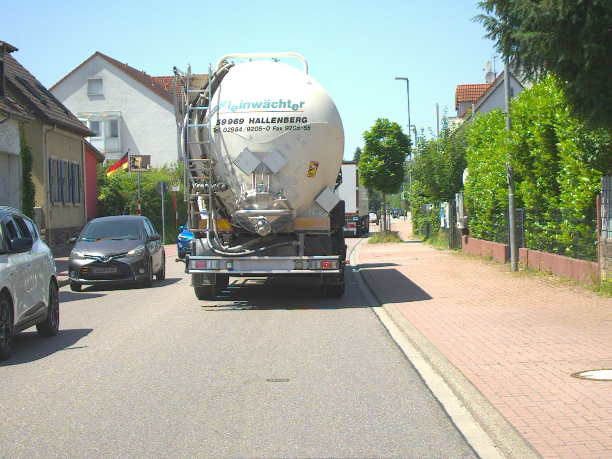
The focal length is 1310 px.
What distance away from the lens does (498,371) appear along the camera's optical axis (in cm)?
1164

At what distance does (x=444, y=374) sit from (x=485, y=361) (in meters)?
0.59

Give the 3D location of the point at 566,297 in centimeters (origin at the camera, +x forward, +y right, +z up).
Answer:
(1980, 394, -102)

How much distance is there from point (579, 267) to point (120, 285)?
9.73 metres

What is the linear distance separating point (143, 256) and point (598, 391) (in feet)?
58.8

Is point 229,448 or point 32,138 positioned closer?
point 229,448

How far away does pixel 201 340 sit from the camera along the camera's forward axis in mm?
15271

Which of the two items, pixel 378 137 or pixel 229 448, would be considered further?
pixel 378 137

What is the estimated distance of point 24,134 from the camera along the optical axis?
4056 centimetres

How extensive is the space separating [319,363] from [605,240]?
945 cm

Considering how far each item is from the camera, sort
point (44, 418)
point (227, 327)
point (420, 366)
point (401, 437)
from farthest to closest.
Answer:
1. point (227, 327)
2. point (420, 366)
3. point (44, 418)
4. point (401, 437)

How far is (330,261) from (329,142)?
1766 mm

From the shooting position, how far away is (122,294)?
25.6 meters

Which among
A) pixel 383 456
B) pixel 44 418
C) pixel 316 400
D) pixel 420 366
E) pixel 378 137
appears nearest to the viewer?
pixel 383 456

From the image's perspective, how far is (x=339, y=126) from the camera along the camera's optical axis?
19.4 meters

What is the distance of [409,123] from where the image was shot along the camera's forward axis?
5430cm

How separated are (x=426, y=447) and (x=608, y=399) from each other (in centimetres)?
204

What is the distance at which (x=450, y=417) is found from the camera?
31.1 ft

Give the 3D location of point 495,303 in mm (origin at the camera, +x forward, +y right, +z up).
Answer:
(19090, 2769, -1079)

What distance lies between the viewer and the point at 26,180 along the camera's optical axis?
41.7 meters

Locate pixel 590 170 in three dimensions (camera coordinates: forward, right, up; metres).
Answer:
(21.21, 4.60, 0.94)

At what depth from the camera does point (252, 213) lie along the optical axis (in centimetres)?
1880
